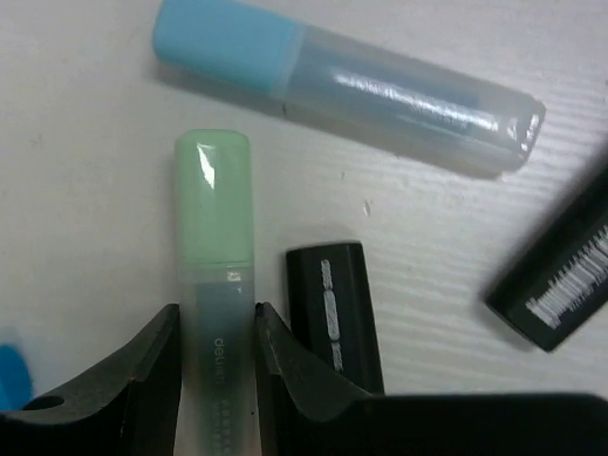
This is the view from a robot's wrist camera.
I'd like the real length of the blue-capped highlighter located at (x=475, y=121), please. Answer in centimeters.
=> About 11.7 cm.
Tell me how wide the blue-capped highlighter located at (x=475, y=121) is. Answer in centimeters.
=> About 2.4 cm.
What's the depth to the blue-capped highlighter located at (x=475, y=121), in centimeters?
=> About 13.4 cm.
